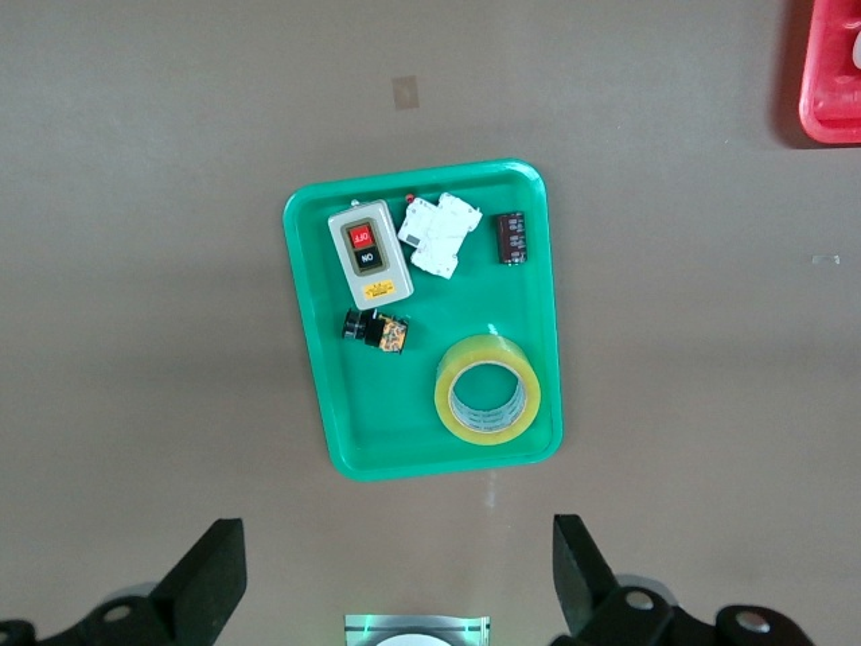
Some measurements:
<question>How far does the hand need to go straight ahead to be even with the tape located at (x=501, y=424)? Roughly is fine.</question>
<answer>40cm.</answer>
<question>Hey, is the hand aimed at the tape located at (x=501, y=424) to within about 5cm?</question>
<answer>No.</answer>
